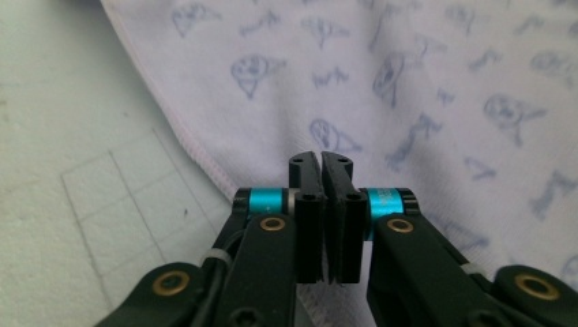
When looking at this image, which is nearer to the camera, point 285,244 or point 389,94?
point 285,244

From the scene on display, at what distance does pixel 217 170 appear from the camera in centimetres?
11.1

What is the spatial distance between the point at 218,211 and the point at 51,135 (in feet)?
0.274

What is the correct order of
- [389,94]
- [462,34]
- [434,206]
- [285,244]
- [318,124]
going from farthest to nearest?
[462,34] → [389,94] → [318,124] → [434,206] → [285,244]

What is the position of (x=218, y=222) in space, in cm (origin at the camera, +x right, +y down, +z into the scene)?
(-2.7, 2.3, 11.3)

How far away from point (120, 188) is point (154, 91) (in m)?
0.048

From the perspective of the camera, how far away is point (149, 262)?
0.340ft

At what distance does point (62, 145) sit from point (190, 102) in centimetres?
5.7

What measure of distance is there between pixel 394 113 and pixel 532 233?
0.246ft

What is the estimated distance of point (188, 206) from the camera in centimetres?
11.5

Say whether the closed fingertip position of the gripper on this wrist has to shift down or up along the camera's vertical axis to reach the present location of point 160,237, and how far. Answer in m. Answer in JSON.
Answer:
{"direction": "down", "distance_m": 0.020}

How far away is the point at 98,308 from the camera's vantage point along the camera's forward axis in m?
0.095

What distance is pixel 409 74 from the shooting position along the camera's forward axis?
160 mm

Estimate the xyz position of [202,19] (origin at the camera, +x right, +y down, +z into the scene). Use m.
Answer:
(-0.049, -0.082, 0.167)

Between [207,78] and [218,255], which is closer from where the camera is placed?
[218,255]

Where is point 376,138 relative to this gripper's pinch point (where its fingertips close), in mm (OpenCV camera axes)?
(31, -19, 25)

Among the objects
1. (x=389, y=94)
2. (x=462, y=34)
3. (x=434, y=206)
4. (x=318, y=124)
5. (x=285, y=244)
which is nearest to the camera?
(x=285, y=244)

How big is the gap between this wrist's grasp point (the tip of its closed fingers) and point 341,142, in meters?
0.025

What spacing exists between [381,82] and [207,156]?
9.8cm

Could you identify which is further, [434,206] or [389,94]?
[389,94]

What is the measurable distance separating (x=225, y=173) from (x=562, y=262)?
131mm

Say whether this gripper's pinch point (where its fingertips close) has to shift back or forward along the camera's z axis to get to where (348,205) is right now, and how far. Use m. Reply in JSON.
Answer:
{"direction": "back", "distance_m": 0.039}

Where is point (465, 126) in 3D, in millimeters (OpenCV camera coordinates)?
(86, -18, 144)

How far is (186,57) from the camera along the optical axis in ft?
0.501

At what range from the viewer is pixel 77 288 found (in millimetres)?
98

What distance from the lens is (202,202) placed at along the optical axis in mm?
117

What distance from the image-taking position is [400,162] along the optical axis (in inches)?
5.18
